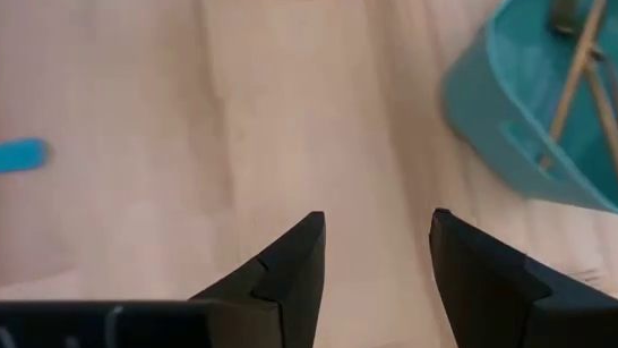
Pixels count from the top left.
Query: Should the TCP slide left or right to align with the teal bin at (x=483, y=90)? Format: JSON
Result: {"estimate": "right"}
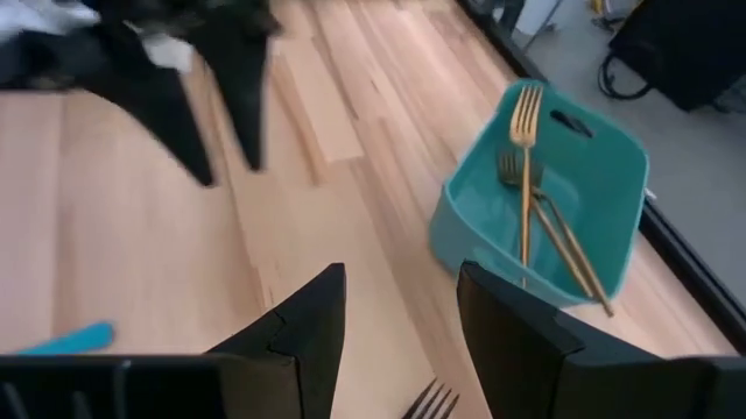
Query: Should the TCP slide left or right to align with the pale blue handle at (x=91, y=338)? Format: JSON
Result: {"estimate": "left"}
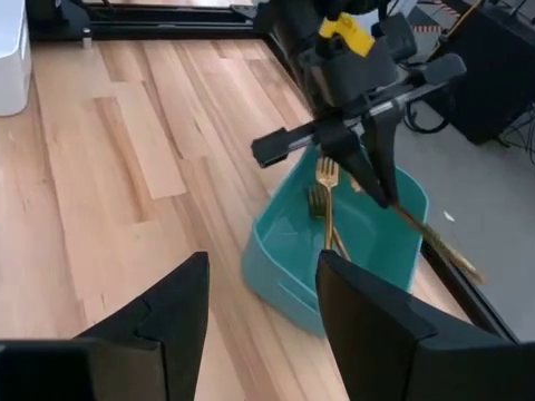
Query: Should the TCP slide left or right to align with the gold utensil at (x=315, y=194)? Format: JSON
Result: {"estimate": "right"}
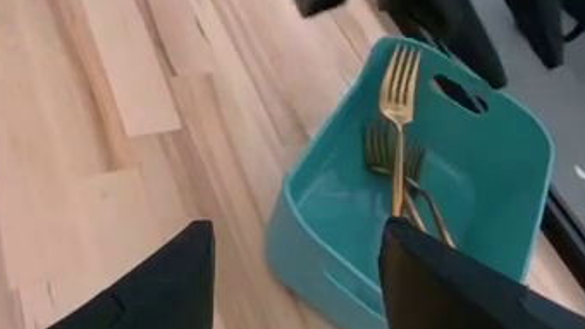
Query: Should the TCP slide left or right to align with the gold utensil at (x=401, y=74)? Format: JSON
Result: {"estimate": "right"}
